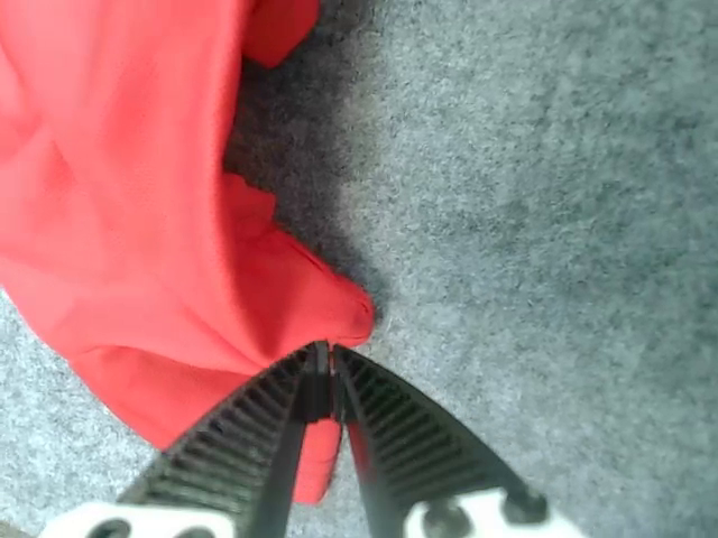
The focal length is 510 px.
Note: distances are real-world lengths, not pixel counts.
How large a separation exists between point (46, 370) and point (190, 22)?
0.571ft

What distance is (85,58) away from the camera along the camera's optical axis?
0.14m

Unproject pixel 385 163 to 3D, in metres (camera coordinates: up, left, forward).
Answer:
(0.039, -0.010, 0.183)

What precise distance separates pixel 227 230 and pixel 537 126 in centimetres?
10.9

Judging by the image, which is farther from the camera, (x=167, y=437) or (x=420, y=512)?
(x=167, y=437)

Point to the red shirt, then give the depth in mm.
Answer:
[123, 223], 159 mm

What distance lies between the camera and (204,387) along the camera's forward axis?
19.1 cm

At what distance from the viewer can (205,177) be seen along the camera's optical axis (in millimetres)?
128

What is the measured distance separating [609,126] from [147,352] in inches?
6.95

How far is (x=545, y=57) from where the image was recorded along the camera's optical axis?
0.551ft

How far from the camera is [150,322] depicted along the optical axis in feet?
0.56

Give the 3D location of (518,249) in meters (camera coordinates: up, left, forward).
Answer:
(0.007, -0.056, 0.177)

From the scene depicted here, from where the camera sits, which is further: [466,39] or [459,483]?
[466,39]

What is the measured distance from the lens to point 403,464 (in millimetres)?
88

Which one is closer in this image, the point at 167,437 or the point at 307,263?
the point at 307,263

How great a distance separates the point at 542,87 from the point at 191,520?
161mm

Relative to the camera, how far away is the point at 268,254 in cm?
16.5

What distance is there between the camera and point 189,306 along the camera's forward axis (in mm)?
158
